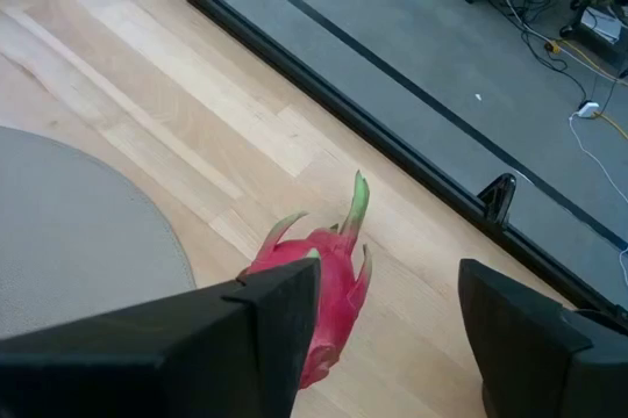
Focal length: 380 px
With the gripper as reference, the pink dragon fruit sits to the left.
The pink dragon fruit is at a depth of 258 millimetres.
